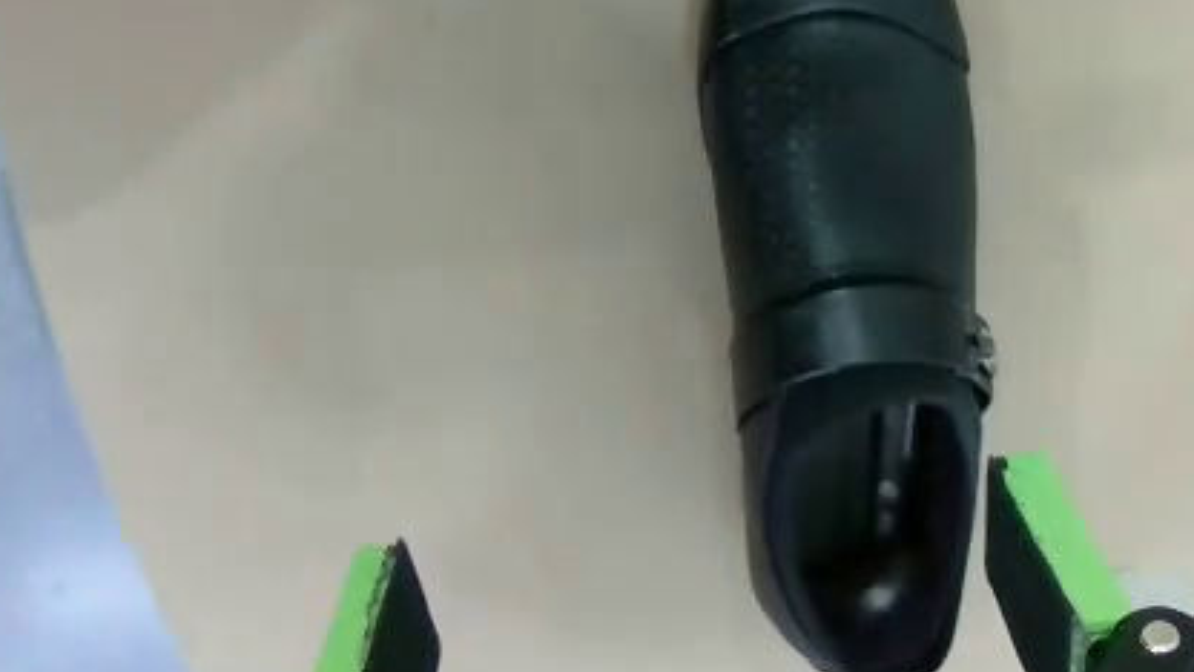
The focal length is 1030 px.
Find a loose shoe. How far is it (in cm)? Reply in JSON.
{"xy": [839, 179], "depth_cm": 28.9}
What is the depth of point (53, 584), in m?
1.36
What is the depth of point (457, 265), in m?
0.34
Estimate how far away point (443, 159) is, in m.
0.33
